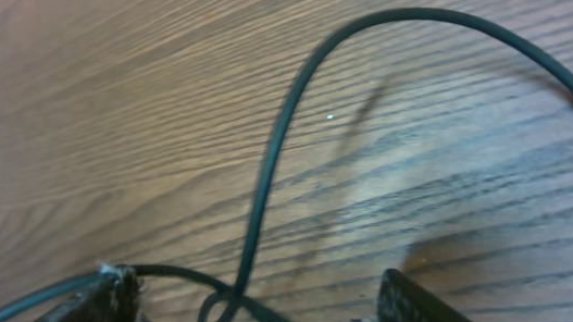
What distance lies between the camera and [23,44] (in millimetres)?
304

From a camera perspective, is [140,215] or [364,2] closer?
[364,2]

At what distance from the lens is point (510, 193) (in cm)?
13.7

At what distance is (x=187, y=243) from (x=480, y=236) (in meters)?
0.139

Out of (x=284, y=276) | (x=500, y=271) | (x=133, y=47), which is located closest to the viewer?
(x=500, y=271)

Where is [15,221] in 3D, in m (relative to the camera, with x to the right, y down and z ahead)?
(-0.210, 0.047, 0.258)

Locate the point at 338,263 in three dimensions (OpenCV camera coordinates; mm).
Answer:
(23, 45, 157)

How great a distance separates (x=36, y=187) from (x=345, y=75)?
242 mm

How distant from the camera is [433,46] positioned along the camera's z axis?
0.518ft

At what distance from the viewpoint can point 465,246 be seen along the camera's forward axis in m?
0.139

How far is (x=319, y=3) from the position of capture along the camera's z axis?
0.607 feet

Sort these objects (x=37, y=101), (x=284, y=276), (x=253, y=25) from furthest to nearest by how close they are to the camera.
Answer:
(x=37, y=101) > (x=253, y=25) > (x=284, y=276)

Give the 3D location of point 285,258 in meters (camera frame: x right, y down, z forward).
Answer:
(-0.001, 0.046, 0.167)

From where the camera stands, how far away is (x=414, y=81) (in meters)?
0.158

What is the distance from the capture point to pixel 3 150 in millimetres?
284

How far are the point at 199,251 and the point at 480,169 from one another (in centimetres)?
13.7

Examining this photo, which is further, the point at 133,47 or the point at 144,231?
the point at 133,47

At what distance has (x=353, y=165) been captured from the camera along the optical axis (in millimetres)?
162

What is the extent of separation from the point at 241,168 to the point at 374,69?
0.082 m

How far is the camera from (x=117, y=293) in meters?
0.076

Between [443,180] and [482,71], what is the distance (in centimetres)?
4.8

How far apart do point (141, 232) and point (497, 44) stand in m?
0.202

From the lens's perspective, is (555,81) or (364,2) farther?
(364,2)
